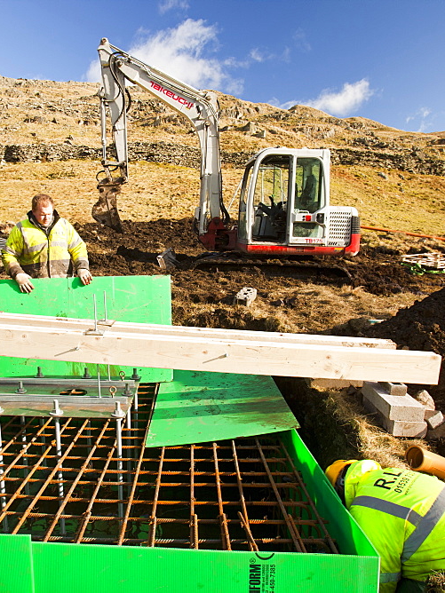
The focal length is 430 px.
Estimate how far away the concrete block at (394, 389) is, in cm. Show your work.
Endpoints: (378, 383), (406, 385)
Actual size: about 26.2 cm
Size in pixels = sqrt((406 - 378)^2 + (385 - 383)^2) = 28 px
Distance from the camera = focal length * actual size / size in pixels = 430 * 26.2 / 28 = 402.4 cm
